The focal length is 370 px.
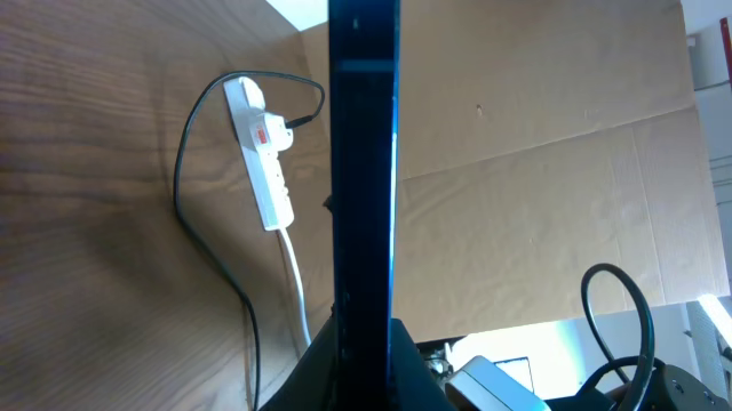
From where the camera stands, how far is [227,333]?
380 millimetres

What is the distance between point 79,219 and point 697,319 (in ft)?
15.379

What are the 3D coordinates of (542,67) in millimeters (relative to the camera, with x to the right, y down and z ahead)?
(386, -308, 820)

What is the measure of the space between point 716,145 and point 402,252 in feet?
11.560

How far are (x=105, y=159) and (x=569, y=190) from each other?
86.2 cm

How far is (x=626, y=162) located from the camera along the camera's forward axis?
808 millimetres

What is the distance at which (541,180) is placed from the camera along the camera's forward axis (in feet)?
2.791

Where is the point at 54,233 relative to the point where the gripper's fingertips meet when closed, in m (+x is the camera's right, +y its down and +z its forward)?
(-0.199, -0.016, 0.138)

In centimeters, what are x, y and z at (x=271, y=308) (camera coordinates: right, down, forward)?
(-12.6, 13.3, 48.0)

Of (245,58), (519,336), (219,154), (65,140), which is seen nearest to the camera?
(65,140)

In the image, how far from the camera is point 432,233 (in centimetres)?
92.0

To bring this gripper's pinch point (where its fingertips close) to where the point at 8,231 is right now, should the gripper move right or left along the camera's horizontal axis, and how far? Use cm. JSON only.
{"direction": "left", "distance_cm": 20.4}

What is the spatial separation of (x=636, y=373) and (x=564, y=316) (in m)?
0.784

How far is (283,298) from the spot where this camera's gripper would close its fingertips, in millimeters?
450

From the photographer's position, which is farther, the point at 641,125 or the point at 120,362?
the point at 641,125

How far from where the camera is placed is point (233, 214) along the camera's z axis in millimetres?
445

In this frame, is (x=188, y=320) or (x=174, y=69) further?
(x=174, y=69)

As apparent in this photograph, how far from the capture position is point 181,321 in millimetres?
322

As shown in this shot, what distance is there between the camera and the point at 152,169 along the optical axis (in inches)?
12.95

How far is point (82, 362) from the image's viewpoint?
0.763 ft

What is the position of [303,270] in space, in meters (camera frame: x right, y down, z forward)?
(-0.107, 0.105, 0.611)

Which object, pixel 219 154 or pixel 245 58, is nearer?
pixel 219 154

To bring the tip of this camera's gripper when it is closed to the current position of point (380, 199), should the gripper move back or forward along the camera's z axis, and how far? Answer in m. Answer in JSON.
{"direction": "back", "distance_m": 0.039}

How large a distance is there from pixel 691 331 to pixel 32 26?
4.785 m

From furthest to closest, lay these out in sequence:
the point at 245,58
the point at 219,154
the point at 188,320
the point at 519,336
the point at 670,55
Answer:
1. the point at 519,336
2. the point at 670,55
3. the point at 245,58
4. the point at 219,154
5. the point at 188,320

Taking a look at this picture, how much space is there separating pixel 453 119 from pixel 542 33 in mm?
261

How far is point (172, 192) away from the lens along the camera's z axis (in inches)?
13.66
